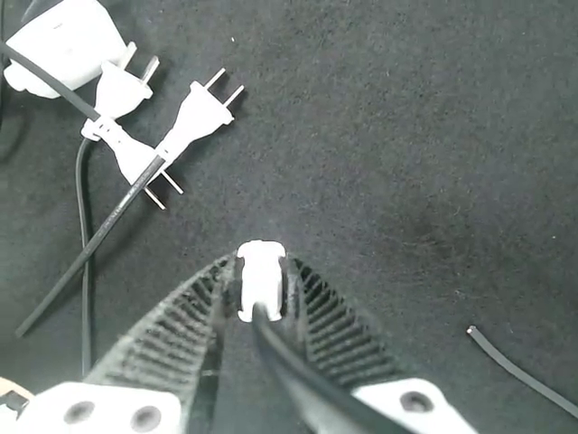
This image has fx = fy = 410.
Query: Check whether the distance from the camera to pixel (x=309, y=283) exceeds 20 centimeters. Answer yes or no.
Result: No
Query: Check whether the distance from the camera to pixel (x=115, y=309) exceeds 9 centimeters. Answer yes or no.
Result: Yes
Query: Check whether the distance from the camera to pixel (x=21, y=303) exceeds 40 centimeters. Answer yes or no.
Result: No
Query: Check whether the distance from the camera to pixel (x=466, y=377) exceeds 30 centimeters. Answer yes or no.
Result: No
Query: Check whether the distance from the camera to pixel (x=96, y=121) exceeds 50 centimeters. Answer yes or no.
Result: No
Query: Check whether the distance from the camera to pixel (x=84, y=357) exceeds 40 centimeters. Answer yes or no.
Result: No
